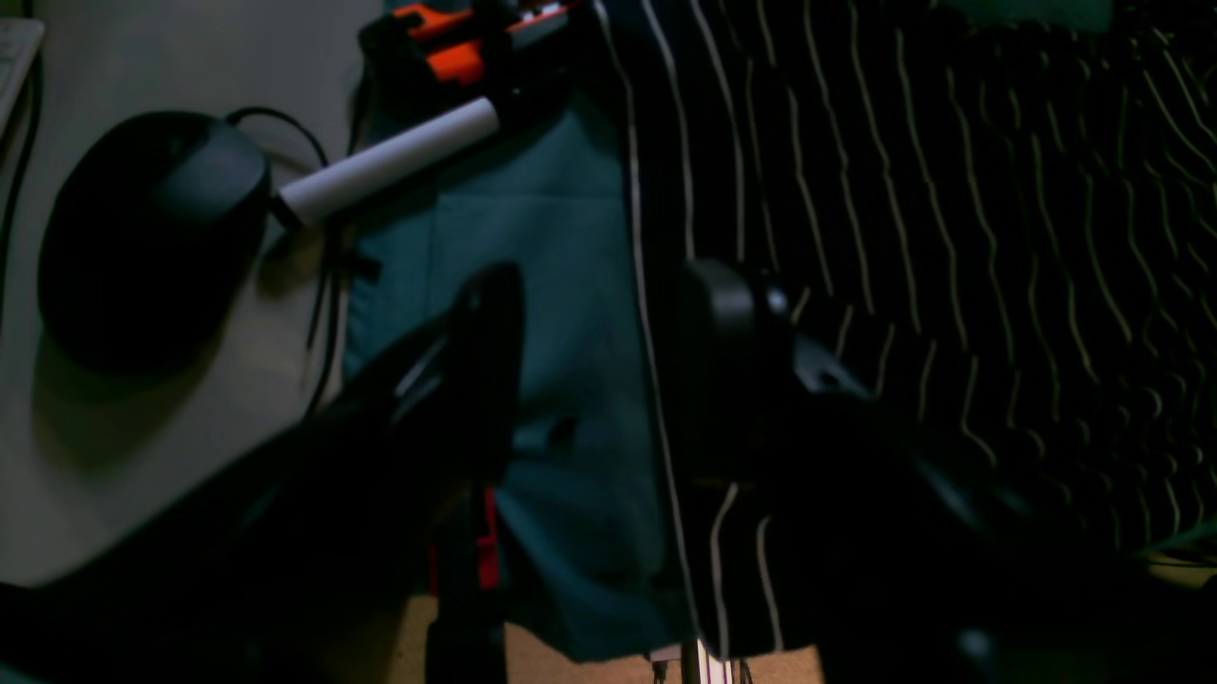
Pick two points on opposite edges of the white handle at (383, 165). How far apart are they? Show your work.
True size ≈ 9.7 cm
Endpoints: (290, 208), (497, 114)
Size in the image = √((497 - 290)² + (208 - 114)²) = 227 px
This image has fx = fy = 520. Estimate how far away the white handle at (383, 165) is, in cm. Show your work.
Depth = focal length · true size / size in the image = 520 · 9.7 / 227 = 22.2 cm
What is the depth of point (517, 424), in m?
0.23
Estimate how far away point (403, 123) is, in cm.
23.9
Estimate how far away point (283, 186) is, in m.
0.23
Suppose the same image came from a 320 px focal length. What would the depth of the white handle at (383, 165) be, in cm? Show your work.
Depth = focal length · true size / size in the image = 320 · 9.7 / 227 = 13.7 cm
